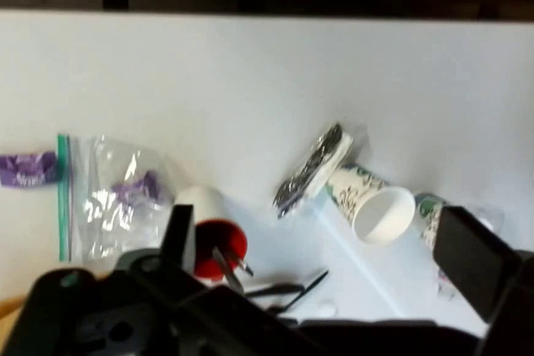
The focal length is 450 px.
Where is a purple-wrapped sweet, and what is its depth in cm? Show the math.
Pixel: (27, 170)
Opposite edges: (26, 154), (29, 187)
Span in pixels = sqrt((29 - 26)^2 + (187 - 154)^2) = 33 px
True span ≈ 4.2 cm
Depth = focal length * true span / span in pixels = 450 * 4.2 / 33 = 57.3 cm
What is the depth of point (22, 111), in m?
0.529
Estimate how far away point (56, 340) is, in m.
0.088
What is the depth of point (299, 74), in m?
0.583
